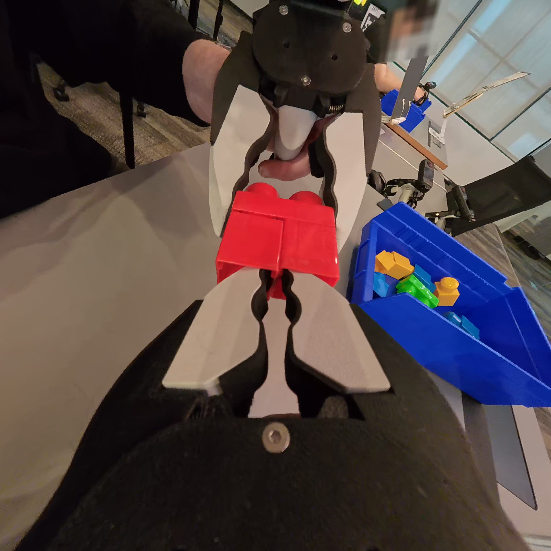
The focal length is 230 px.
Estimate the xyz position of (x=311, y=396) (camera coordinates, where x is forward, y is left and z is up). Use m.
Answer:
(0.072, -0.011, -0.038)

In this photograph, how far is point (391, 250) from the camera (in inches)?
17.38

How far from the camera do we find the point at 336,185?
0.151 meters

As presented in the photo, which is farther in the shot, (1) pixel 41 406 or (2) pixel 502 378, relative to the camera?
(2) pixel 502 378

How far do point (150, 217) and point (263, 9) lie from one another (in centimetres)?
21.9

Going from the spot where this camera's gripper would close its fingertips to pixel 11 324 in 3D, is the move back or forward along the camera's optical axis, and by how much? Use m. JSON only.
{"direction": "forward", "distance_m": 0.031}

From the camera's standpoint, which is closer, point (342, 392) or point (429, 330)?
point (342, 392)

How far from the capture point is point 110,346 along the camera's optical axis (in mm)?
196

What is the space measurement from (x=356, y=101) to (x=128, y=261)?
24.5 cm

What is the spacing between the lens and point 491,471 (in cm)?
30.3

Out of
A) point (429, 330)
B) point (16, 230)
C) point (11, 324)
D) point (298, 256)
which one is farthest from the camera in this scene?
point (429, 330)

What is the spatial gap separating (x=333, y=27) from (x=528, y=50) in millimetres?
5335

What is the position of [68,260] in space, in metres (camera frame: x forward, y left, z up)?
(0.216, 0.193, 0.014)

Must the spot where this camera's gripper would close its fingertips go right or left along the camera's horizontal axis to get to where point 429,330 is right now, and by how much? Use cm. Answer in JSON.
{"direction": "right", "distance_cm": 18.5}

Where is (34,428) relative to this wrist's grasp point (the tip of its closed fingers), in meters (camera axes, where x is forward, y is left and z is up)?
(0.009, 0.162, -0.109)

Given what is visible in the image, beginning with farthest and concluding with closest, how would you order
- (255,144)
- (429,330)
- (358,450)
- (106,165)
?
(106,165) → (429,330) → (255,144) → (358,450)

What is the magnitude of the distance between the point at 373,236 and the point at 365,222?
140 mm

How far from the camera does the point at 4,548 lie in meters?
0.127

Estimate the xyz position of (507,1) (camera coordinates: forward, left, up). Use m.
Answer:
(2.958, -2.966, 3.509)

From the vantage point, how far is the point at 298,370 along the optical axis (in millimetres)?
71

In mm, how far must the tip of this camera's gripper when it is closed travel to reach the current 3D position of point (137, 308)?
157

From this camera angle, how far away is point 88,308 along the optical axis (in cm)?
20.3

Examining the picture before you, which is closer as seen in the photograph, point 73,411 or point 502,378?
point 73,411

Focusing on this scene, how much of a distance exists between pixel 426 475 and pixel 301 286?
70 millimetres

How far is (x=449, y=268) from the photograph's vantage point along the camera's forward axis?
1.413 feet

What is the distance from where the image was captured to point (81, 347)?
187 millimetres

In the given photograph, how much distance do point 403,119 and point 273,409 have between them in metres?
1.583
